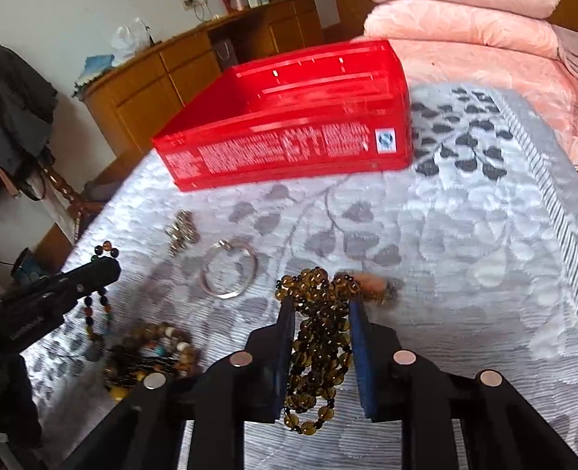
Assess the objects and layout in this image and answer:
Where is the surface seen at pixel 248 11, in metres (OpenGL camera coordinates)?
(-0.349, 1.615, -1.623)

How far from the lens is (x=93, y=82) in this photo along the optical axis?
1.117 meters

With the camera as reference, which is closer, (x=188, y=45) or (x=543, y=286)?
(x=543, y=286)

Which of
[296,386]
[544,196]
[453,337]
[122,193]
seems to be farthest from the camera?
[122,193]

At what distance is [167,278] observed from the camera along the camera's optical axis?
0.732 feet

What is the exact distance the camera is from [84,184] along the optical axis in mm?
1561

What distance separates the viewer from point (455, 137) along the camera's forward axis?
9.19 inches

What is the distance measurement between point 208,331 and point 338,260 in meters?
0.098

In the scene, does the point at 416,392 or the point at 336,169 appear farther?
the point at 336,169

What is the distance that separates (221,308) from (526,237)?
21.3 cm

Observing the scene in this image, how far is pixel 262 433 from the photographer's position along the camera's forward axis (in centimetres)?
12.5

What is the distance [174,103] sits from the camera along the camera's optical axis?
1501mm

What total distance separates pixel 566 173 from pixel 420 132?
0.155 metres

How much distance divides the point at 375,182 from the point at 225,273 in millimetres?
137

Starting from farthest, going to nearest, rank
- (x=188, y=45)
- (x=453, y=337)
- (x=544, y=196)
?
1. (x=188, y=45)
2. (x=544, y=196)
3. (x=453, y=337)

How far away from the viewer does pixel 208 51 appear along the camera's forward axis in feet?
5.057

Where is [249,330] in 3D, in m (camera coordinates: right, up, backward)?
(-0.025, -0.059, -0.170)

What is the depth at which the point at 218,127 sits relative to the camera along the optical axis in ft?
0.754

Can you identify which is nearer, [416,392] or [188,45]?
[416,392]

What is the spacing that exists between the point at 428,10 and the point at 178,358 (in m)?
0.959

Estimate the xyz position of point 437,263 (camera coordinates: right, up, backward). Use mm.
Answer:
(89, -18, -159)

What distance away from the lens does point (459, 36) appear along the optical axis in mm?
581

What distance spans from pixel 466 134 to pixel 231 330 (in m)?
0.269
